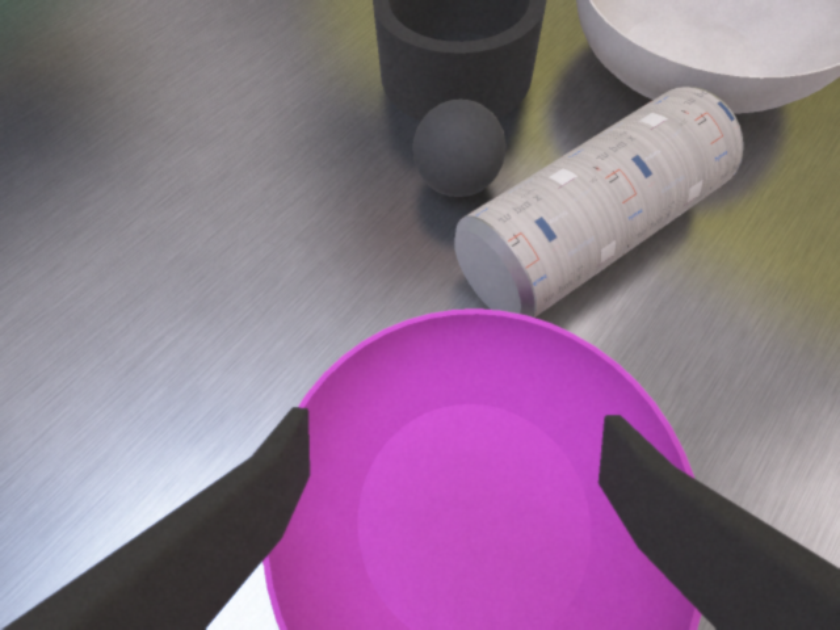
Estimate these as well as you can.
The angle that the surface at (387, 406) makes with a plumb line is 46 degrees.
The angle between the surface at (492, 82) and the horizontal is 90 degrees.
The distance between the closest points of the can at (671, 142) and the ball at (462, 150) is 0.017 metres.
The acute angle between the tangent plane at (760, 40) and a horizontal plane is 29 degrees.
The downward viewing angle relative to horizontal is 63 degrees.
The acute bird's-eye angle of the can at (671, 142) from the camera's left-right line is 36 degrees.
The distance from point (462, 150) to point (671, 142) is 0.090 metres.
